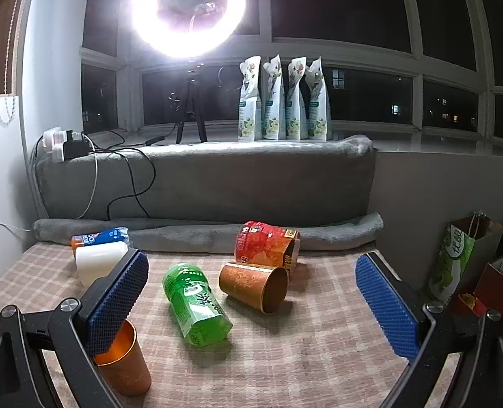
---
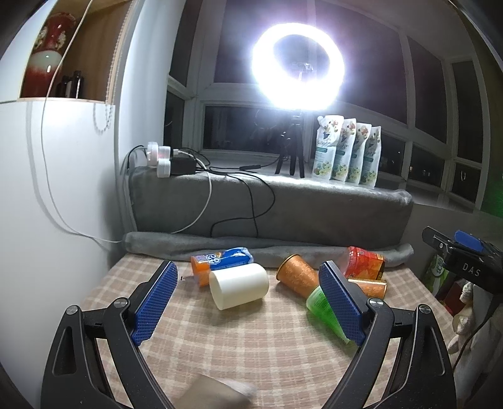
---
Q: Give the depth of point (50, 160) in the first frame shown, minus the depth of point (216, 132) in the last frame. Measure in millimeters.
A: -682 millimetres
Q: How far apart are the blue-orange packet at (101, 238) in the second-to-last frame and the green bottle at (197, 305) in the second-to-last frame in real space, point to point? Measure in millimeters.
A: about 261 millimetres
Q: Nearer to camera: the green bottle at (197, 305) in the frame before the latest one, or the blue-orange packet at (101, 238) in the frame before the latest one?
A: the green bottle
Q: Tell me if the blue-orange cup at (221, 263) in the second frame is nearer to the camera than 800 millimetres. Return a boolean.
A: true
